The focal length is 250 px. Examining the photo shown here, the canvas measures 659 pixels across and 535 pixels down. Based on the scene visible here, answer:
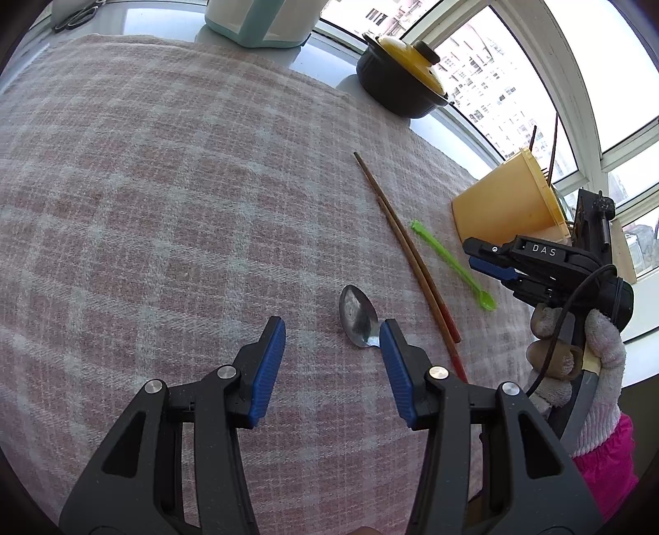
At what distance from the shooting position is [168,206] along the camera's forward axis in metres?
0.13

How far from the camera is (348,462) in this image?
0.14 metres

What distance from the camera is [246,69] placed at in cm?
21.0

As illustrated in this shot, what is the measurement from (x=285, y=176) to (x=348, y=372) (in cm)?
15.2

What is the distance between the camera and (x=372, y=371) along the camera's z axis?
0.17 m

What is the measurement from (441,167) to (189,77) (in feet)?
1.20

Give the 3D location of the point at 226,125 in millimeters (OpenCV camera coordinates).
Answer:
(-85, -110, 175)

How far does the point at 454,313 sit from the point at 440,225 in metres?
0.11

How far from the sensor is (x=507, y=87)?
2.82m

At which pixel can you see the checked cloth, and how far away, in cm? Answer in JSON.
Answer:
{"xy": [165, 206], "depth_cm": 13.2}

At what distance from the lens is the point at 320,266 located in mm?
178

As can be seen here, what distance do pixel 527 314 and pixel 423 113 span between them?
1.408 feet

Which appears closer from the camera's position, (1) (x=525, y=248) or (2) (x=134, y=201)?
(2) (x=134, y=201)

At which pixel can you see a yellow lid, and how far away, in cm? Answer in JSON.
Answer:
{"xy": [405, 55], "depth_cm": 26.7}

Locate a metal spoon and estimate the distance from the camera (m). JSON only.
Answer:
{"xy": [357, 316], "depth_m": 0.172}

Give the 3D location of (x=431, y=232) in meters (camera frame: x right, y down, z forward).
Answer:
(0.113, -0.031, 0.270)

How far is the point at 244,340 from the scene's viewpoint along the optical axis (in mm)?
135

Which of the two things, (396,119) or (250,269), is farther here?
(396,119)

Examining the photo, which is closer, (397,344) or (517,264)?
(397,344)

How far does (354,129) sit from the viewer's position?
263mm
